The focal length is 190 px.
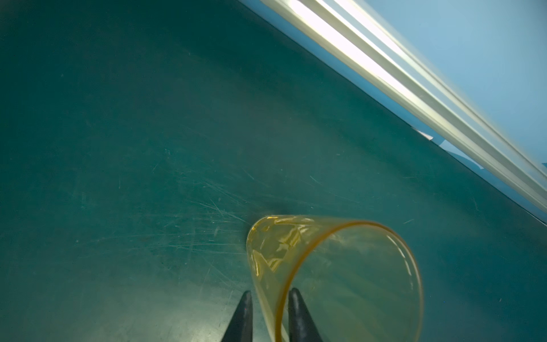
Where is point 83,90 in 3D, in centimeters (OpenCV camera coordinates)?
(-16.5, -8.0, 16.9)

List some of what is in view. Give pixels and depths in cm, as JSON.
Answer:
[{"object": "metal frame rail", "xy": [414, 88], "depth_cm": 20.7}]

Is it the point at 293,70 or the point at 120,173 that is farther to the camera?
the point at 293,70

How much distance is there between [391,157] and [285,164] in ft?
0.600

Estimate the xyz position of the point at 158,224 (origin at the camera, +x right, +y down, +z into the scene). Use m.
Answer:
(-0.108, 0.034, 0.185)

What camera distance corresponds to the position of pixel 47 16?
162mm

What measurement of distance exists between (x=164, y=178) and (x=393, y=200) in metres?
0.316

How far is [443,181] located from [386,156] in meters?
0.143

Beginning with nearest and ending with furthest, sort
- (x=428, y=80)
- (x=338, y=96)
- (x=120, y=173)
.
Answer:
(x=120, y=173) < (x=428, y=80) < (x=338, y=96)

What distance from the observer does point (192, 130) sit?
198 millimetres

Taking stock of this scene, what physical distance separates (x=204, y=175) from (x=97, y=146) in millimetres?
93

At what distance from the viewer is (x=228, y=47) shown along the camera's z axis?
0.215m

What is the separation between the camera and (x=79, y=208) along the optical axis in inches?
6.50

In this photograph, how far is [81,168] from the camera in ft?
0.547

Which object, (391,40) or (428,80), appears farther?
(428,80)

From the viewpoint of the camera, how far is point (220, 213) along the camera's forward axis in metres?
0.206

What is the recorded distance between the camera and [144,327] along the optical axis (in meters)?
0.179

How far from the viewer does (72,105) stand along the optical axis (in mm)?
166
